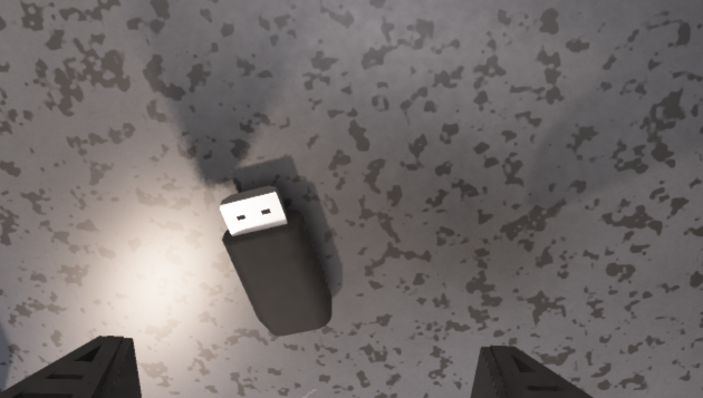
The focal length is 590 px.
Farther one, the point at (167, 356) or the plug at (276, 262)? the point at (167, 356)
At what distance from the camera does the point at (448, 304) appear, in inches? 6.3in
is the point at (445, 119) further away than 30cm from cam no
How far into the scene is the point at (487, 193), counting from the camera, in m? 0.143m
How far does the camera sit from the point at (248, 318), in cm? 16.3cm
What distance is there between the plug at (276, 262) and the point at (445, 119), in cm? 5.2cm
